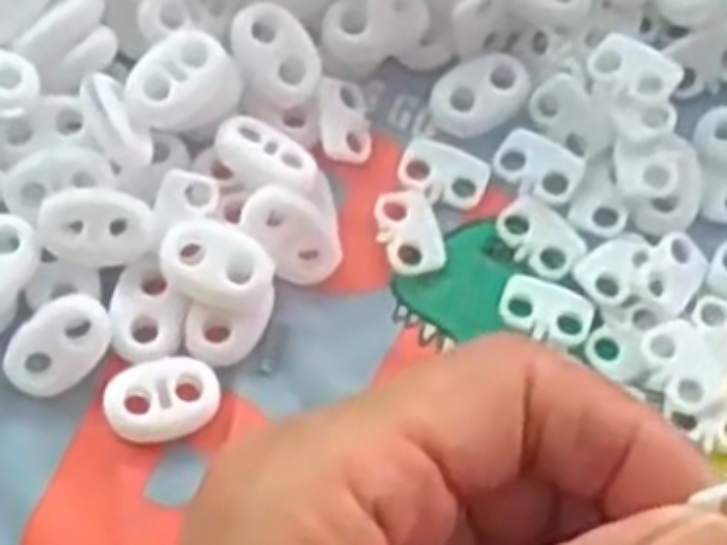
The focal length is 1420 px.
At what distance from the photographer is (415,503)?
8.45 inches

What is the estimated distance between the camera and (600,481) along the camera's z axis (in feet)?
0.73

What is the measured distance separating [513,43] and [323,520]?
0.14 meters

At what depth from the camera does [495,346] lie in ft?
0.74

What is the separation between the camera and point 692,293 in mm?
293

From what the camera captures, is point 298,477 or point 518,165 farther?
point 518,165

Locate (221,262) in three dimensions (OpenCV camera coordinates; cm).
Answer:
(-2.8, -0.2, 27.6)

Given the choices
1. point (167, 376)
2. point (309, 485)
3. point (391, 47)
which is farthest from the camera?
point (391, 47)

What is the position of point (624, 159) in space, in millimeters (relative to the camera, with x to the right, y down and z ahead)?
(54, -23, 298)

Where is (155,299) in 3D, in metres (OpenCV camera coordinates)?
(-0.041, 0.005, 0.280)

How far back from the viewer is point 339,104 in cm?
30.0

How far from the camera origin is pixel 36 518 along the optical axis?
0.27 meters

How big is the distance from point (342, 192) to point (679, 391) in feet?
0.26

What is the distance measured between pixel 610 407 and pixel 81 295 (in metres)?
0.11

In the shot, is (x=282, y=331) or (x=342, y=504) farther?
(x=282, y=331)

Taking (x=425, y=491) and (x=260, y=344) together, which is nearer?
(x=425, y=491)

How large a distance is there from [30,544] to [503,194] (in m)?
0.12

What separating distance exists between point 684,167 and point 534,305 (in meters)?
0.04

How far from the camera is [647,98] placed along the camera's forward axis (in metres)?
0.30

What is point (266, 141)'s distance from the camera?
0.29 m

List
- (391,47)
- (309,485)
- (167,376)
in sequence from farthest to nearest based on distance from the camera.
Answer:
(391,47)
(167,376)
(309,485)

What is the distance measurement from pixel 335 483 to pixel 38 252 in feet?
0.33

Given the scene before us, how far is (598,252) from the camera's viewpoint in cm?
29.5
